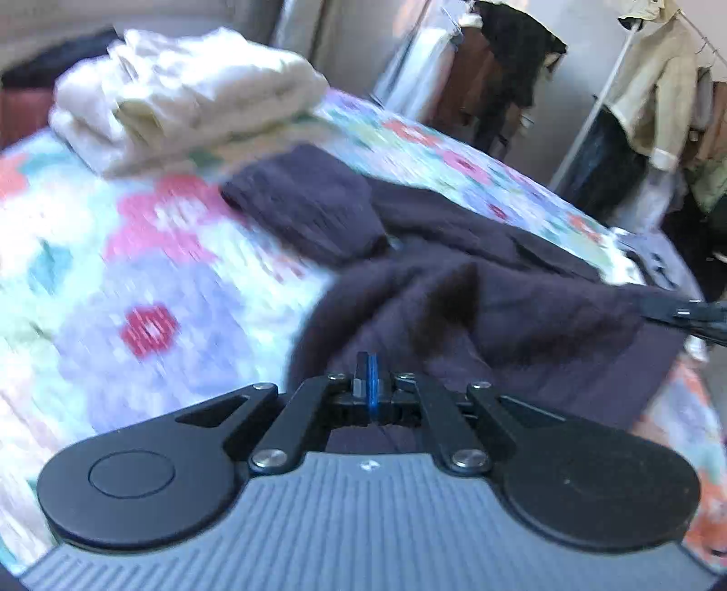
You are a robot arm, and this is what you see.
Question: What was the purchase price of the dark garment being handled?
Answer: The photo cannot show that.

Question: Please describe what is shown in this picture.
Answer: A gripper is positioned over a bed with a colourful floral cover, on which lie a dark piece of clothing and a bundled white cloth, while clothes hang on racks in the background.

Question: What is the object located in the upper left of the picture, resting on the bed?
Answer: A bundled white bedding item or cloth

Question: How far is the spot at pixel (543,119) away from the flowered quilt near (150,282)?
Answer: About 1.599 metres

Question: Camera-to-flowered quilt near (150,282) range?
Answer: About 0.210 metres

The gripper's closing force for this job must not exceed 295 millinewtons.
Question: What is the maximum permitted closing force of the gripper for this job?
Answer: 295 millinewtons

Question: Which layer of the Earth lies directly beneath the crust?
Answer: The mantle

